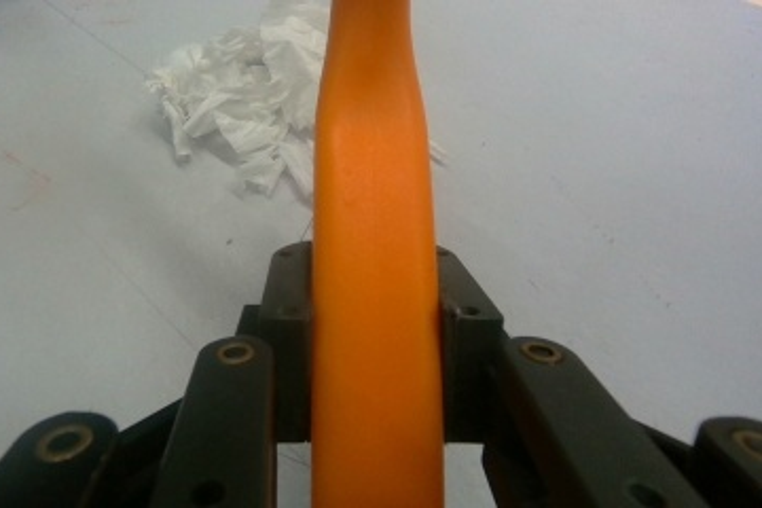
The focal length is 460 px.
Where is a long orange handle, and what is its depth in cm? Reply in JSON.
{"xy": [377, 430], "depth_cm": 7.4}
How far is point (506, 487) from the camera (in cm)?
7.0
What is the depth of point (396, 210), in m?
0.086
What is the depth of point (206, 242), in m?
0.219
